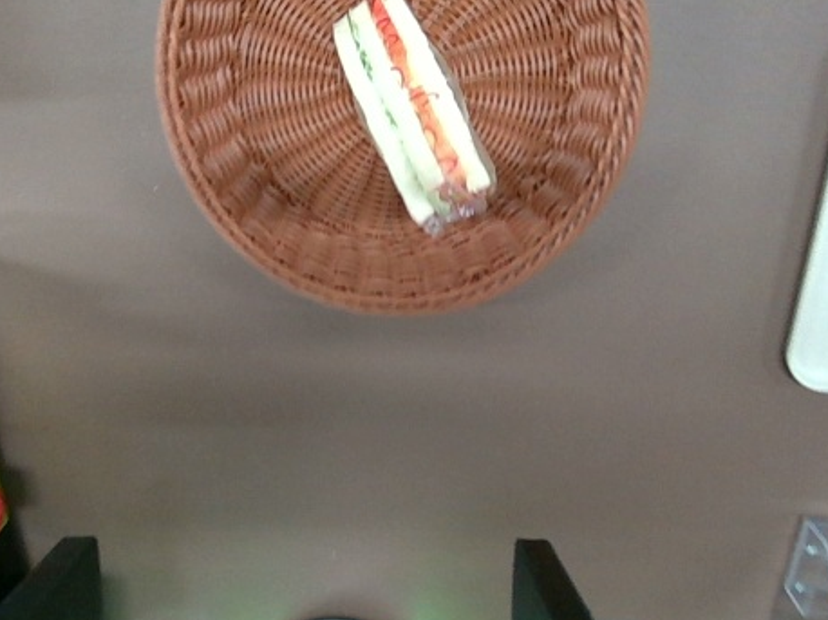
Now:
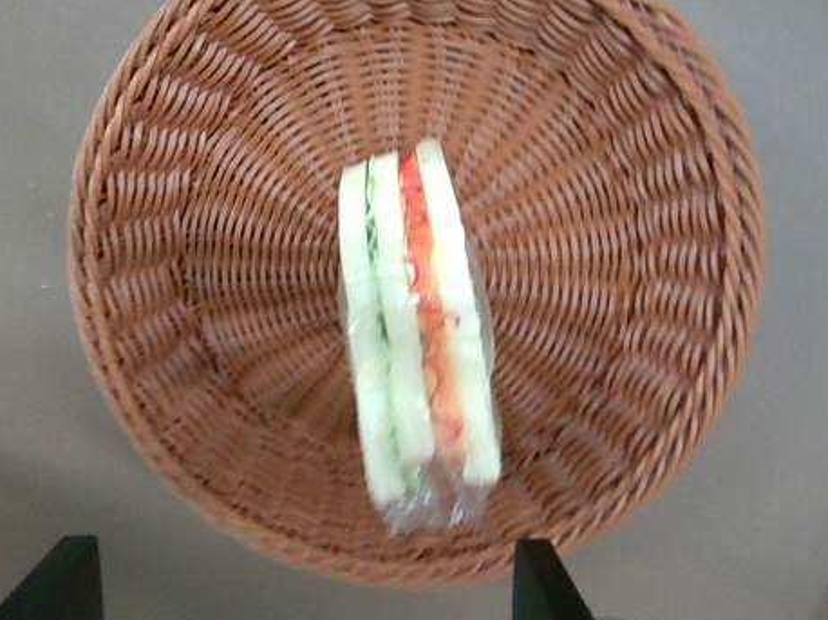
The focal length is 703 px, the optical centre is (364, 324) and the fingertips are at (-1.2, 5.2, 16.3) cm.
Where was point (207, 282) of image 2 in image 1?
[266, 143]
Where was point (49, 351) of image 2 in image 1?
[175, 233]
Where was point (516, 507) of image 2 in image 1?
[529, 225]
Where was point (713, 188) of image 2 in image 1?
out of view
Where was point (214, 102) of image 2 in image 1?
[229, 10]
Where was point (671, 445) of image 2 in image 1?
[617, 142]
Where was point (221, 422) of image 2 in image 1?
[308, 238]
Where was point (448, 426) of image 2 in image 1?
[449, 161]
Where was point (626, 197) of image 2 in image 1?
out of view
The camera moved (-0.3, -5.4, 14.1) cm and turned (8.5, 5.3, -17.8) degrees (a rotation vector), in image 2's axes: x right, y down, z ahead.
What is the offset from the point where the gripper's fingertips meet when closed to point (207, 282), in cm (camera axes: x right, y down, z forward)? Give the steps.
In image 1: (266, 143)
Lens distortion: small
With the camera's turn undone = (266, 143) rotated by (-8.5, -5.3, 17.8) degrees = (247, 217)
Parallax in y = 217 - 282 = -65 px
Pixels from centre = 217 - 324 = -107 px
Depth = (focal length * move down - pixels from centre * move ahead) / parallax = (703 * (-5.4) - (-107) * 14.1) / (-65) = (-3796.2 - (-1508.7)) / (-65) = -2287.5 / (-65) = 35.2 cm
Right of the camera = (x - centre x) * depth / focal length = (207 - 364) * 35.2 / 703 = -7.9 cm
Down from the camera = (y - centre y) * depth / focal length = (282 - 324) * 35.2 / 703 = -2.1 cm
Offset = (right, down, depth) - fingertips = (-7.9, -2.1, 35.2) - (-1.2, 5.2, 16.3) = (-6.7, -7.3, 18.9) cm
Between the fingers? no
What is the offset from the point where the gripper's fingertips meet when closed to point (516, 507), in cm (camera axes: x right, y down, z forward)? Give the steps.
In image 1: (529, 225)
Lens distortion: small
With the camera's turn undone = (529, 225) rotated by (-8.5, -5.3, 17.8) degrees = (468, 373)
Parallax in y = 373 - 507 = -134 px
Pixels from centre = 373 - 324 = 49 px
Depth = (focal length * move down - pixels from centre * move ahead) / parallax = (703 * (-5.4) - 49 * 14.1) / (-134) = (-3796.2 - 690.9) / (-134) = -4487.1 / (-134) = 33.5 cm
Right of the camera = (x - centre x) * depth / focal length = (516 - 364) * 33.5 / 703 = 7.2 cm
Down from the camera = (y - centre y) * depth / focal length = (507 - 324) * 33.5 / 703 = 8.7 cm
Offset = (right, down, depth) - fingertips = (7.2, 8.7, 33.5) - (-1.2, 5.2, 16.3) = (8.4, 3.5, 17.2) cm
Between the fingers? no
